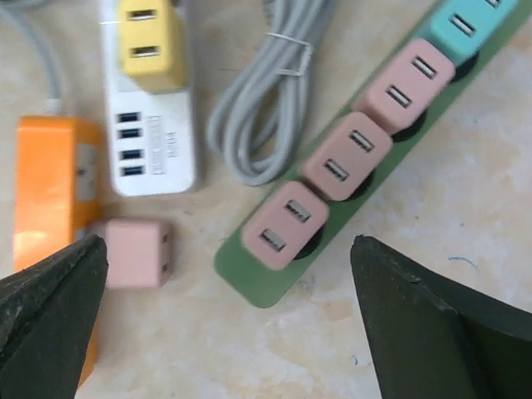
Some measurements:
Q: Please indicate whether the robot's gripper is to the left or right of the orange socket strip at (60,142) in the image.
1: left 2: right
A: 2
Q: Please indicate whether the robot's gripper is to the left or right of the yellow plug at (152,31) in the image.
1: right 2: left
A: 1
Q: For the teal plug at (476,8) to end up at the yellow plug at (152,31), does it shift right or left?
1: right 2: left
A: 2
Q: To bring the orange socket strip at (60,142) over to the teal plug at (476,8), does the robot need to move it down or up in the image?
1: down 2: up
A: 2
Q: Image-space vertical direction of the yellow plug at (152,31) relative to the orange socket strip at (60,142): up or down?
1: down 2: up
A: 2
